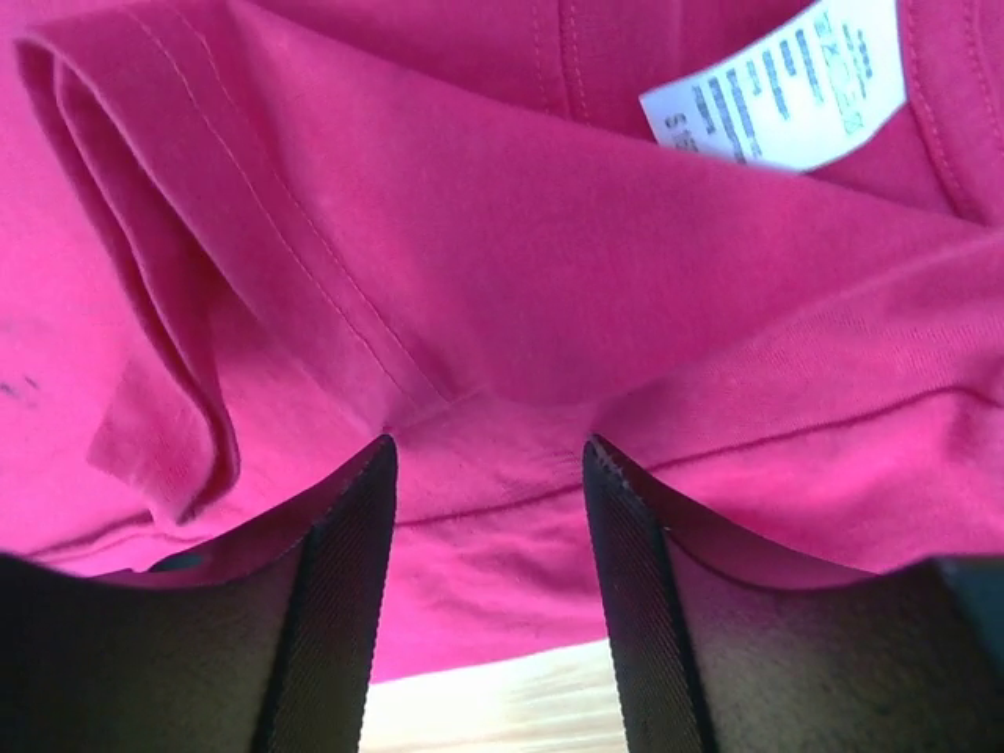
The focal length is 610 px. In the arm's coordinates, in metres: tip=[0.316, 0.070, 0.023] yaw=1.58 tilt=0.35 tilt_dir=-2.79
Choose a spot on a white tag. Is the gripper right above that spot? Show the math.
White tag: at (796, 101)
Where the gripper would land: (492, 446)
Error right in the picture ~ 0.053 m
Error up in the picture ~ 0.082 m
Picture right, in the arm's axes = (cos(yaw), sin(yaw)) = (cos(1.58), sin(1.58)) = (-0.009, 1.000)
Picture up, in the arm's axes = (-sin(yaw), cos(yaw)) = (-1.000, -0.009)
Move = error right * picture right + error up * picture up = 0.053 * (-0.009, 1.000) + 0.082 * (-1.000, -0.009) = (-0.082, 0.052) m
New position = tip + move = (0.316, 0.070) + (-0.082, 0.052) = (0.234, 0.122) m
Length of the move = sqrt((-0.082)**2 + 0.052**2) = 0.097 m
Lined up (within 0.02 m)? 0.097 >= 0.02, so no
